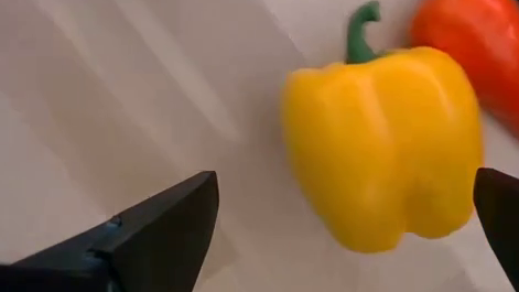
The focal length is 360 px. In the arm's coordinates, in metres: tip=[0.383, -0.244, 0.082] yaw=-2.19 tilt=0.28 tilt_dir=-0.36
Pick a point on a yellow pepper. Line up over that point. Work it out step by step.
Yellow pepper: pixel (380, 118)
Spot straight below the gripper: (341, 185)
Gap right in the picture ≈ 0.012 m
Gap up in the picture ≈ 0.022 m
Picture right, in the arm's axes = (cos(yaw), sin(yaw)) = (cos(-2.19), sin(-2.19)) = (-0.580, -0.814)
Picture up, in the arm's axes = (-sin(yaw), cos(yaw)) = (0.814, -0.580)
Move = gap right × picture right + gap up × picture up = 0.012 × (-0.580, -0.814) + 0.022 × (0.814, -0.580) = (0.011, -0.023) m
Target = tip + move = (0.383, -0.244) + (0.011, -0.023) = (0.394, -0.267) m
Length of the move = √(0.011² + (-0.023)²) = 0.025 m
Already lined up (within 0.02 m)? 0.025 ≥ 0.02, so no
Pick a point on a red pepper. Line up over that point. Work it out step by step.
Red pepper: pixel (471, 24)
Spot straight below the gripper: (341, 185)
Gap right in the picture ≈ 0.050 m
Gap up in the picture ≈ 0.059 m
Picture right, in the arm's axes = (cos(yaw), sin(yaw)) = (cos(-2.19), sin(-2.19)) = (-0.580, -0.814)
Picture up, in the arm's axes = (-sin(yaw), cos(yaw)) = (0.814, -0.580)
Move = gap right × picture right + gap up × picture up = 0.050 × (-0.580, -0.814) + 0.059 × (0.814, -0.580) = (0.019, -0.075) m
Target = tip + move = (0.383, -0.244) + (0.019, -0.075) = (0.402, -0.319) m
Length of the move = √(0.019² + (-0.075)²) = 0.077 m
Already lined up (within 0.02 m)? 0.077 ≥ 0.02, so no
